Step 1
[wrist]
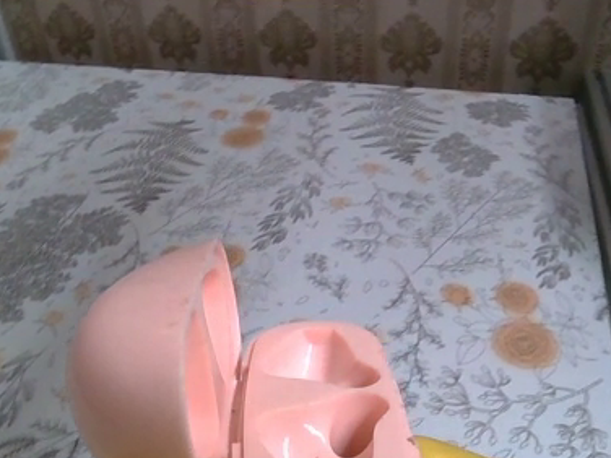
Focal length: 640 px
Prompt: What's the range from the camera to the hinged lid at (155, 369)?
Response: 2.5 inches

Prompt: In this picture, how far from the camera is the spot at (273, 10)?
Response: 28.2 inches

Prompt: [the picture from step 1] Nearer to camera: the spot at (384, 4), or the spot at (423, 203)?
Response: The spot at (423, 203)

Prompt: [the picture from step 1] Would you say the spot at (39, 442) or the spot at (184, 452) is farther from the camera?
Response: The spot at (39, 442)

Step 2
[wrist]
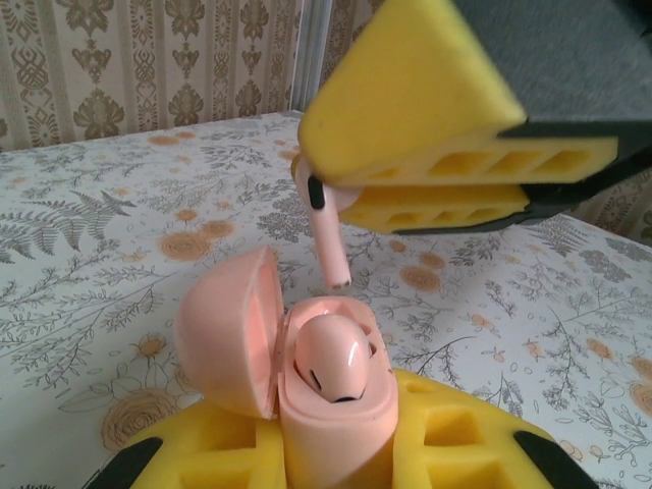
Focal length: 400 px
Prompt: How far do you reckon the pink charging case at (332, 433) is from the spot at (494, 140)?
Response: 2.2 inches

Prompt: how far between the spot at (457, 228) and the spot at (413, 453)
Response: 3.1 inches

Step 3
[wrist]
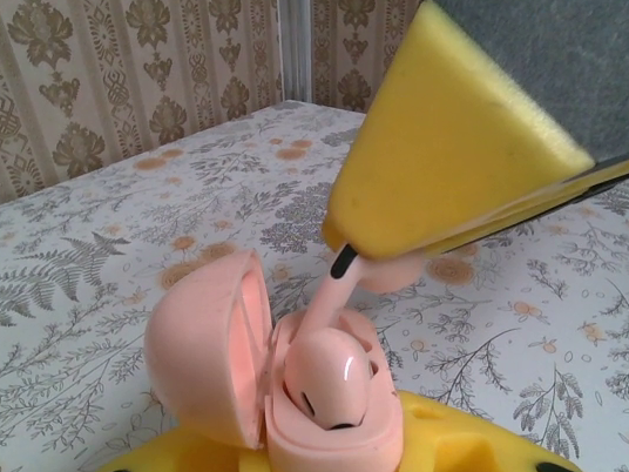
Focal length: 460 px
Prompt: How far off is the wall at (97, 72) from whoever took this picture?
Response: 22.3 inches

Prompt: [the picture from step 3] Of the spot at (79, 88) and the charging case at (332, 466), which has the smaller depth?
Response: The charging case at (332, 466)

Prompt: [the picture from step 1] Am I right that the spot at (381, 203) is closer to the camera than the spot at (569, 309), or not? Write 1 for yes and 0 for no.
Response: 0

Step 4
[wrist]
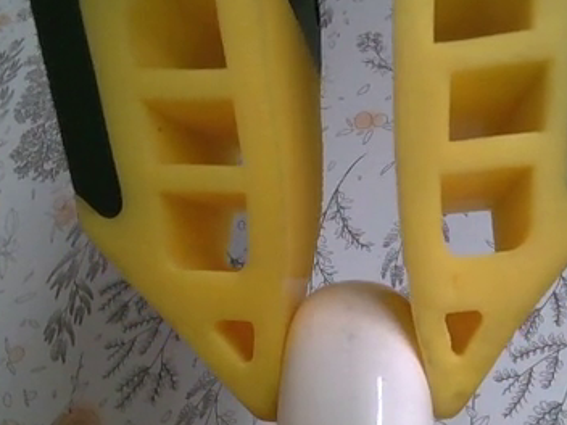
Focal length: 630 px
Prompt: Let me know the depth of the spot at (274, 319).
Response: 3.1 inches

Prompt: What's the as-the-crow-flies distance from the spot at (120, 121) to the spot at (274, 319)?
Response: 1.2 inches

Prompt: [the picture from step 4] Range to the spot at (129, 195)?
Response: 3.0 inches

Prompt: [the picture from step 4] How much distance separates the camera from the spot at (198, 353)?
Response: 3.2 inches

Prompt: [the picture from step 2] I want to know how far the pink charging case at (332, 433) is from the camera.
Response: 2.3 inches

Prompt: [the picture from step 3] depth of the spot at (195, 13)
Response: 26.0 inches

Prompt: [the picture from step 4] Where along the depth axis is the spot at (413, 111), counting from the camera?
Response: 2.7 inches

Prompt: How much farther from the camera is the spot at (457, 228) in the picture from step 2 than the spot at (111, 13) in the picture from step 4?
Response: 2.0 inches

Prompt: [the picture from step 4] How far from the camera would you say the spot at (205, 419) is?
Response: 11.9 inches

